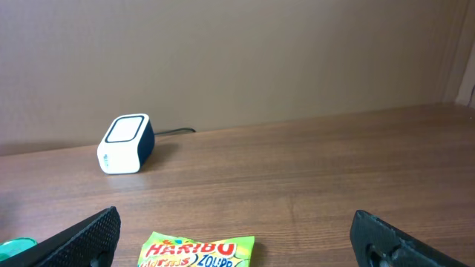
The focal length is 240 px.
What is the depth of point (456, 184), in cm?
35.1
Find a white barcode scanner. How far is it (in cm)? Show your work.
Position in the image: (128, 144)
Edge pixels: (99, 145), (153, 142)
Size in pixels = sqrt((153 - 99)^2 + (145 - 142)^2) = 54 px
Real size ≈ 11.1 cm
Distance from the camera = focal length * real size / size in pixels = 240 * 11.1 / 54 = 49.3 cm
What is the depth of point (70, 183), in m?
0.491
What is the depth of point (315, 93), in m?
0.602
